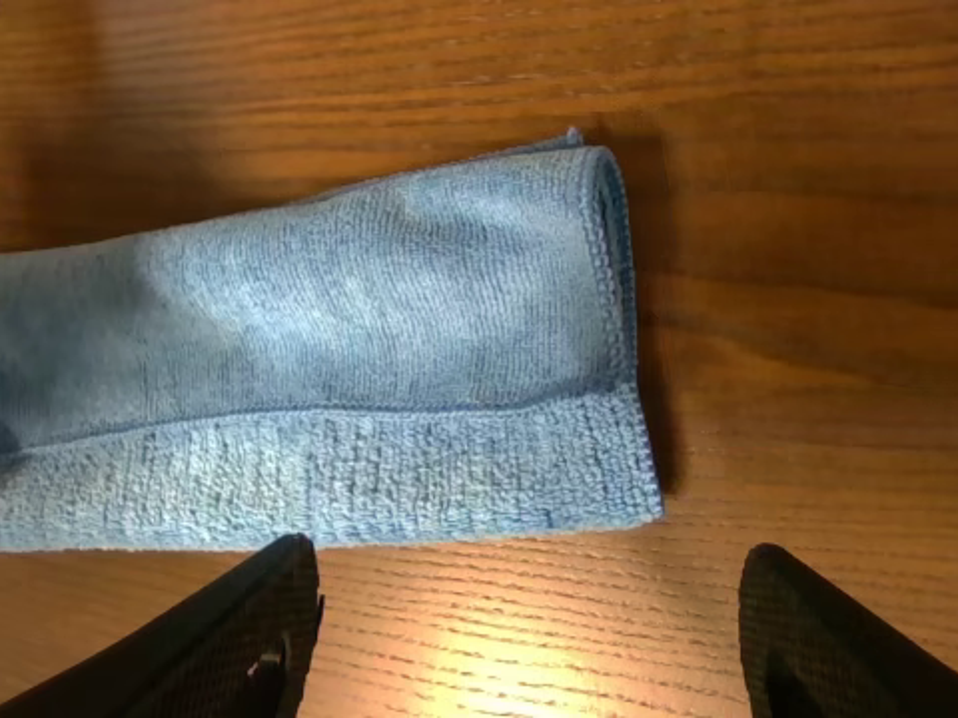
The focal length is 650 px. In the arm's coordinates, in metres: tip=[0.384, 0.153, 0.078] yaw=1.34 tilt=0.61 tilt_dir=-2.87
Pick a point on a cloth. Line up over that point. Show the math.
Cloth: at (330, 367)
Where the gripper would land: (617, 524)
Error right in the image: about -0.083 m
Error up in the image: about 0.040 m
Image right, in the arm's axes = (cos(yaw), sin(yaw)) = (cos(1.34), sin(1.34)) = (0.229, 0.973)
Image up, in the arm's axes = (-sin(yaw), cos(yaw)) = (-0.973, 0.229)
Move = error right * image right + error up * image up = -0.083 * (0.229, 0.973) + 0.040 * (-0.973, 0.229) = (-0.058, -0.072) m
New position = tip + move = (0.384, 0.153) + (-0.058, -0.072) = (0.326, 0.081) m
Distance to move = sqrt((-0.058)^2 + (-0.072)^2) = 0.092 m
Lined up before moving (within 0.02 m)? 0.092 >= 0.02, so no
